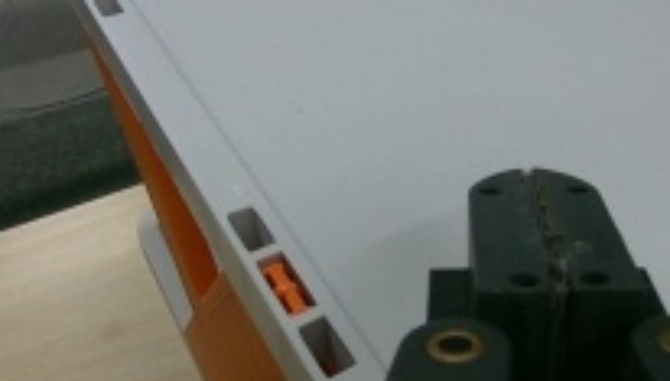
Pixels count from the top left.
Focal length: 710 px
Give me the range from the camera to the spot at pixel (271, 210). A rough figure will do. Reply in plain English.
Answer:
Somewhere near 12 cm.
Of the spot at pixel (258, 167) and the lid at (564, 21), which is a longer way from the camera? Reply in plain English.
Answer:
The lid at (564, 21) is the more distant one.
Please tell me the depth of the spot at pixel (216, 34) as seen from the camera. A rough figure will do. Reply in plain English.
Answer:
Roughly 17 cm from the viewpoint.
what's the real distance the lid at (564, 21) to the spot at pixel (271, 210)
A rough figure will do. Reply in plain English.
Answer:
Best guess: 9 cm.
